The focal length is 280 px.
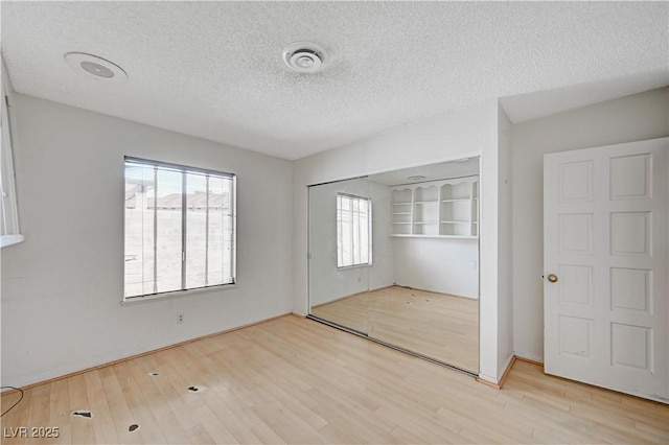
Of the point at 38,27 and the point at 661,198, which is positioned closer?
the point at 38,27

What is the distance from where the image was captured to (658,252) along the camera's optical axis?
7.23 ft

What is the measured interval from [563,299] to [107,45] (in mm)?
4103

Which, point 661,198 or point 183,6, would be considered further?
point 661,198

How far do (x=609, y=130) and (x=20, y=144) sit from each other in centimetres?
523

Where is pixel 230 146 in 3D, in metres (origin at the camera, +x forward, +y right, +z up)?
(3.82, -1.43, 1.05)

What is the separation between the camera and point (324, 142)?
148 inches

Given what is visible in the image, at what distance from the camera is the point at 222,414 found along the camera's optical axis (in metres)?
2.07

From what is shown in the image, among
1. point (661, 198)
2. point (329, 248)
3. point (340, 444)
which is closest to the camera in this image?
point (340, 444)

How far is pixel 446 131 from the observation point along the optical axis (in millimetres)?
2777

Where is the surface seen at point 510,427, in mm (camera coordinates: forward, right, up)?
(1914, 1218, -1421)

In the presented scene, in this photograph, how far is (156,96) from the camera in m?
2.43

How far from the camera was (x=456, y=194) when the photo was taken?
9.86 feet

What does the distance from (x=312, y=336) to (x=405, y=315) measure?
1.26 m

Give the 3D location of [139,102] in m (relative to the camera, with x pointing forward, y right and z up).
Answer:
(2.55, -1.80, 1.11)

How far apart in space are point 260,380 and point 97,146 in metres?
2.81

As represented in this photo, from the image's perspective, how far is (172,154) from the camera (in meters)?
3.28

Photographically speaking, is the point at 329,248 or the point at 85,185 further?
the point at 329,248

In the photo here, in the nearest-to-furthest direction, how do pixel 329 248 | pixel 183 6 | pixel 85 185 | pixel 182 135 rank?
pixel 183 6 → pixel 85 185 → pixel 182 135 → pixel 329 248

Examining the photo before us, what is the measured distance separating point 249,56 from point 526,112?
2.62 metres

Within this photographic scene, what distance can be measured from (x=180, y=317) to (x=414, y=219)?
10.2ft

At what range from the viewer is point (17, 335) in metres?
2.36

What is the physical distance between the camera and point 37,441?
180 cm
